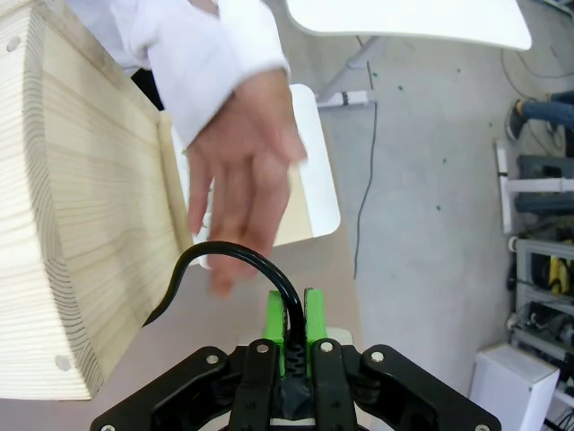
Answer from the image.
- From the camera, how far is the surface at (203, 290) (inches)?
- 17.7 inches.
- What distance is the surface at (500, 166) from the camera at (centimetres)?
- 153.4 centimetres.
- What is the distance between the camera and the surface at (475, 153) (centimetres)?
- 151.6 centimetres.
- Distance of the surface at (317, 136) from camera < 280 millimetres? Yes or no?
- No.
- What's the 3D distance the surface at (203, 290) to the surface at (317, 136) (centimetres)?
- 26.5 centimetres.
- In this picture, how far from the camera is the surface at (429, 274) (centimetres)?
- 150.2 centimetres.
